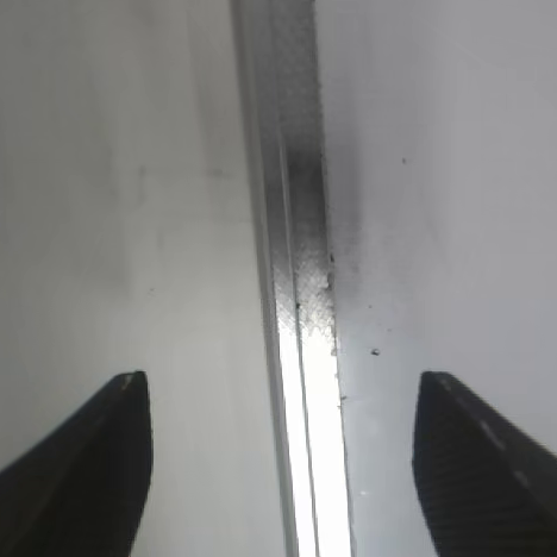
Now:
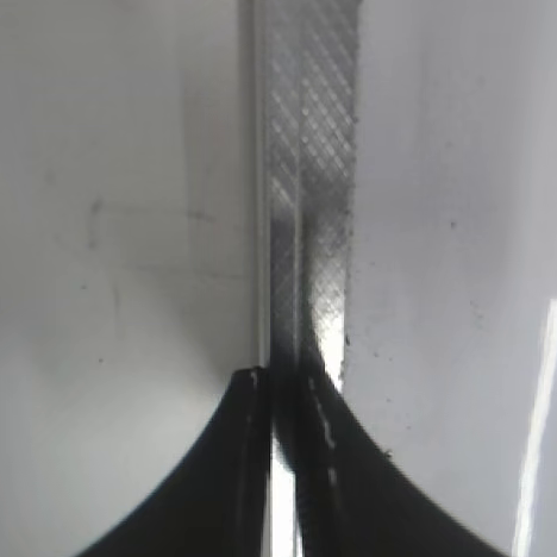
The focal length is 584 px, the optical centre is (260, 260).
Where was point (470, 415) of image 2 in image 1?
[439, 331]
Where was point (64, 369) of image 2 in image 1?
[123, 298]
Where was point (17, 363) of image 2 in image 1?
[89, 294]
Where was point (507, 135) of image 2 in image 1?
[440, 103]
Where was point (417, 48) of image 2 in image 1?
[361, 43]
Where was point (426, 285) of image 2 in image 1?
[389, 221]
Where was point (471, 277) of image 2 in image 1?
[424, 214]
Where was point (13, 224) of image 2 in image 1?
[85, 189]
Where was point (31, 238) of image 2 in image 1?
[97, 199]
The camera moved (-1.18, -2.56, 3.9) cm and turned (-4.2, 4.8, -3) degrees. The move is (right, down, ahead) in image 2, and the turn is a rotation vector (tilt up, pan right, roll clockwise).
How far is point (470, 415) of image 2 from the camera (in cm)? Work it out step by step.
In image 1: (439, 331)
Lens distortion: small
Corrected for the turn = (439, 331) rotated by (4.2, -4.8, 3) degrees = (383, 295)
Shift in y = 295 - 415 = -120 px
Pixels from centre = 295 - 260 = 35 px
Depth = (focal length * move down - pixels from centre * move ahead) / shift = (584 * (-2.56) - 35 * 3.9) / (-120) = (-1495.04 - 136.5) / (-120) = -1631.54 / (-120) = 13.6 cm
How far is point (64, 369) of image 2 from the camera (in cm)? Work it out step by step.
In image 1: (123, 298)
Lens distortion: small
Corrected for the turn = (123, 298) rotated by (4.2, -4.8, 3) degrees = (70, 247)
Shift in y = 247 - 369 = -122 px
Pixels from centre = 247 - 260 = -13 px
Depth = (focal length * move down - pixels from centre * move ahead) / shift = (584 * (-2.56) - (-13) * 3.9) / (-122) = (-1495.04 - (-50.7)) / (-122) = -1444.34 / (-122) = 11.8 cm
